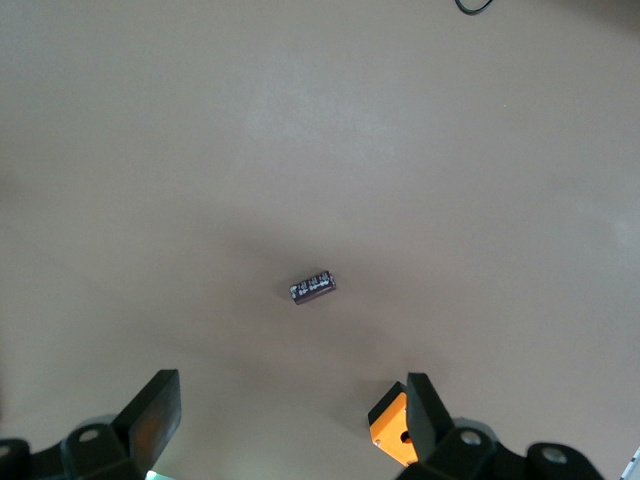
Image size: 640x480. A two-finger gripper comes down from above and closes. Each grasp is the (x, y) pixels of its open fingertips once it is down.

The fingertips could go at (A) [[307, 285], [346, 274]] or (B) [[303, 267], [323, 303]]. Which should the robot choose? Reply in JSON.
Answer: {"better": "B", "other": "finger_hits_object"}

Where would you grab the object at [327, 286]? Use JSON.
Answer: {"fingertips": [[307, 271], [319, 300]]}

